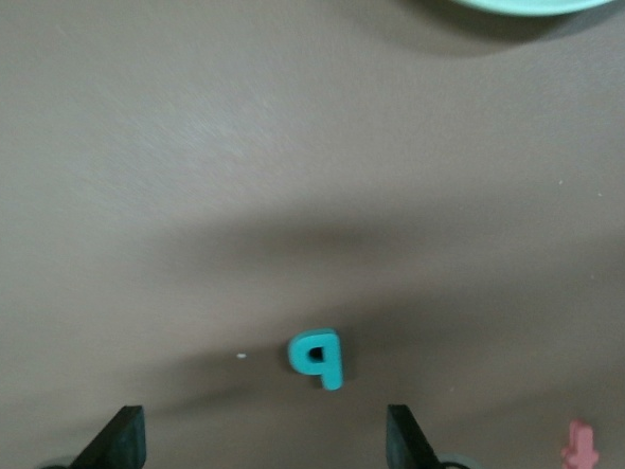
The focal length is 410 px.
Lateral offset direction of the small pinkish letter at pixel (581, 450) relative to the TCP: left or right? Right
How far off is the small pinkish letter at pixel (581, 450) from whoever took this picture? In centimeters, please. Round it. About 23 centimetres
